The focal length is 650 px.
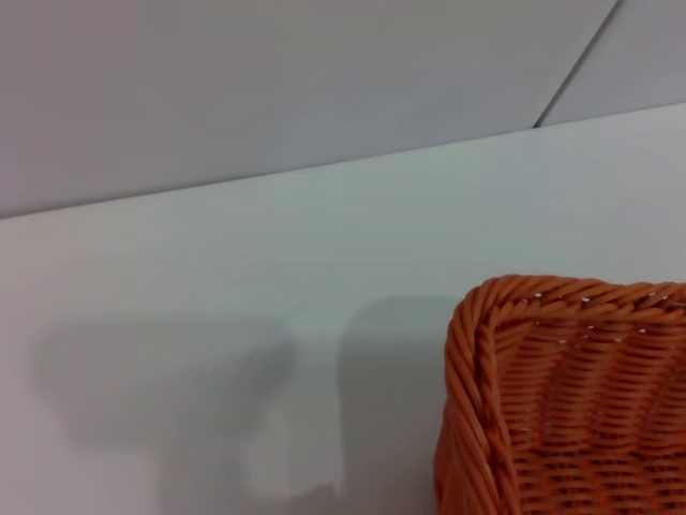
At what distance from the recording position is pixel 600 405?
279mm

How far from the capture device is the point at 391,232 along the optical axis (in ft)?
1.10

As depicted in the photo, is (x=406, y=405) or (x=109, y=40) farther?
(x=406, y=405)

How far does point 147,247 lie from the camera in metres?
0.30

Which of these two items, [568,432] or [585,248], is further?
[585,248]

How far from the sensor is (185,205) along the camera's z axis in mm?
319

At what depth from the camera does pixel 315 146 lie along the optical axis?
0.33 metres

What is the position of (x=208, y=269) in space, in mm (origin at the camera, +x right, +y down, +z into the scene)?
(-59, 4, 304)

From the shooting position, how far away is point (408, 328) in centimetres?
30.7

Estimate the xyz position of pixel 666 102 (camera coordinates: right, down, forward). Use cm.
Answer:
(21.3, -10.2, 42.5)

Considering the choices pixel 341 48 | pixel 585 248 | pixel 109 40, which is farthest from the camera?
pixel 585 248

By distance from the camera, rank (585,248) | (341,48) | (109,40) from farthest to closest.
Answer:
1. (585,248)
2. (341,48)
3. (109,40)

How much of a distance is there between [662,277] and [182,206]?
253mm

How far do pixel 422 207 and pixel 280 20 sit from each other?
0.13m

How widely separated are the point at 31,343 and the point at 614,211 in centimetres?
30.4

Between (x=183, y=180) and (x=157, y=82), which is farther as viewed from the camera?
(x=183, y=180)

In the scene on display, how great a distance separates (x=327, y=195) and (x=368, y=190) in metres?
0.02

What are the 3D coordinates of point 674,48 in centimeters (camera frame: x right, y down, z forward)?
(19.1, -12.0, 37.2)

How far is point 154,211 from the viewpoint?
0.31m

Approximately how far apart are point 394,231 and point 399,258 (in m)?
0.02

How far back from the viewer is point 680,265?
357 millimetres

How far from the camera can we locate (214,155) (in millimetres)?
311

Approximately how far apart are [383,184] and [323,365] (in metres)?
0.11
